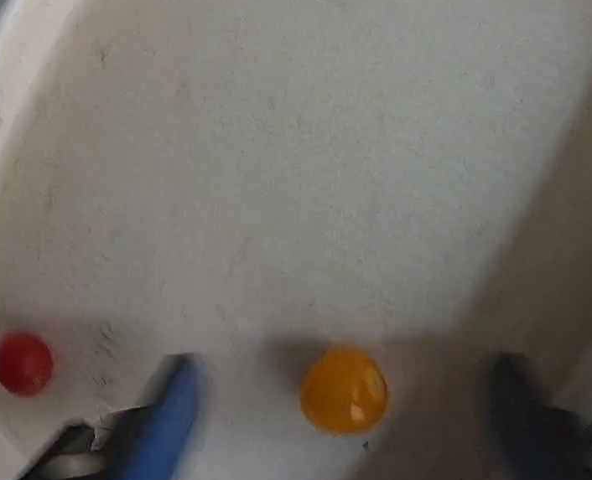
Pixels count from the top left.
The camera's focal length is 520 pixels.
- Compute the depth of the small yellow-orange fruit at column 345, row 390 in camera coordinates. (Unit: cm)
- The small yellow-orange fruit at column 345, row 390 lies at roughly 12.3 cm from the camera.
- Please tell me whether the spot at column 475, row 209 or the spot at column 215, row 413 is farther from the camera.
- Between the spot at column 475, row 209 and the spot at column 215, row 413, the one lying at greater depth is the spot at column 215, row 413.
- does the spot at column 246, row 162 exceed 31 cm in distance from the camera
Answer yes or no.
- No.
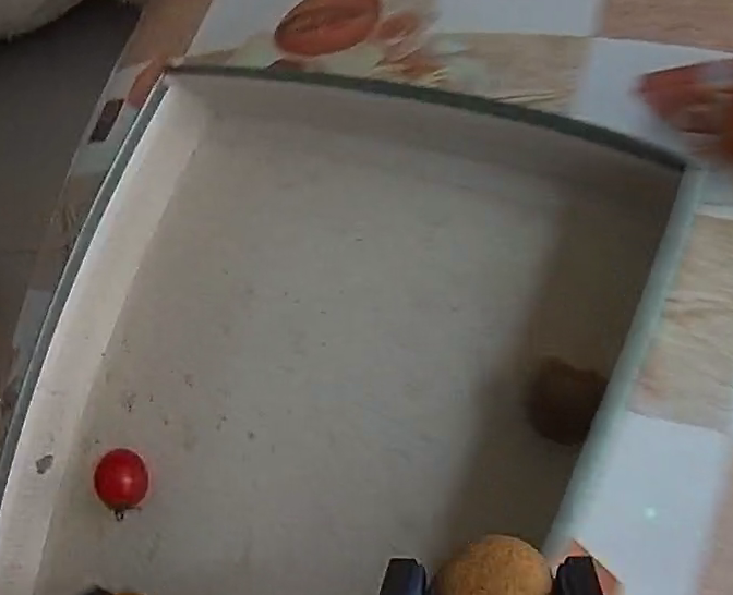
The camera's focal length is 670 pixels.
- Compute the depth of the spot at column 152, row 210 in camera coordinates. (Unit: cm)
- The spot at column 152, row 210 lies at roughly 27.9 cm from the camera.
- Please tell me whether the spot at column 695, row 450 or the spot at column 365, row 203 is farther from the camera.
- Between the spot at column 695, row 450 and the spot at column 365, row 203, the one lying at greater depth is the spot at column 365, row 203.
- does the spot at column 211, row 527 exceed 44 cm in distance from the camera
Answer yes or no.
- No.
